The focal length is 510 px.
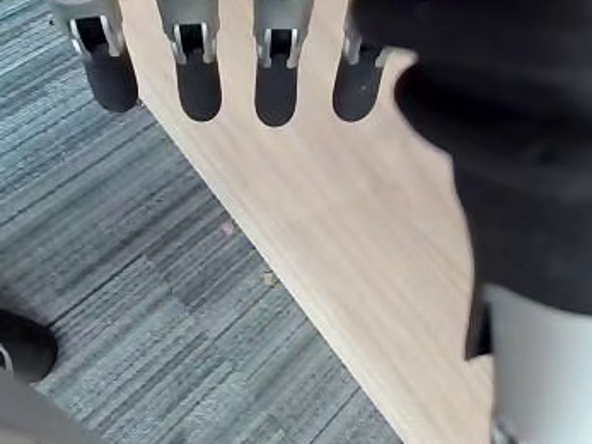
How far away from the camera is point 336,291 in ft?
2.111

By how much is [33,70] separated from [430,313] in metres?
0.572

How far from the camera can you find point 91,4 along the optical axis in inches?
4.59

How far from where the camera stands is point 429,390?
676mm

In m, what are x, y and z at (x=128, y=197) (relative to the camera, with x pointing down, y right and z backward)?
(-0.030, -0.199, -0.604)

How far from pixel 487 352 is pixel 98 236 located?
0.572 metres

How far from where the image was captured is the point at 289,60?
15.4cm

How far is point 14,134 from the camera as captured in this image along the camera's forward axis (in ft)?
1.836

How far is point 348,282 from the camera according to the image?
25.62 inches

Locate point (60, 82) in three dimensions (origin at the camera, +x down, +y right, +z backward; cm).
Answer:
(-16.4, -27.7, -58.9)

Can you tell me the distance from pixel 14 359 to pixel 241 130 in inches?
13.76

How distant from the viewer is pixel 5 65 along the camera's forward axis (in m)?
0.565

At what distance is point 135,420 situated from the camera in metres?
0.571

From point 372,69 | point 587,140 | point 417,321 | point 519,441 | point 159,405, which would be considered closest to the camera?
point 587,140

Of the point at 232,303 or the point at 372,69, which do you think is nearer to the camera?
the point at 372,69

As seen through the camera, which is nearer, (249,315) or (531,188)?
(531,188)

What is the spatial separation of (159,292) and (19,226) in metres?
0.171

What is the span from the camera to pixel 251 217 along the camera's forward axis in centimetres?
62.5

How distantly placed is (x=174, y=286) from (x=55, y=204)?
0.542 feet

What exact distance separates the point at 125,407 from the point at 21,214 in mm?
242

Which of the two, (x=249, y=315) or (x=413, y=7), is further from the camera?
(x=249, y=315)

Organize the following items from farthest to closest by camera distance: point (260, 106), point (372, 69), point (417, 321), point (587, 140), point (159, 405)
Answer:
point (417, 321), point (159, 405), point (260, 106), point (372, 69), point (587, 140)

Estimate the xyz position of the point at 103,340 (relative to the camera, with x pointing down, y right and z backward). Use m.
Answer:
(0.132, -0.215, -0.568)
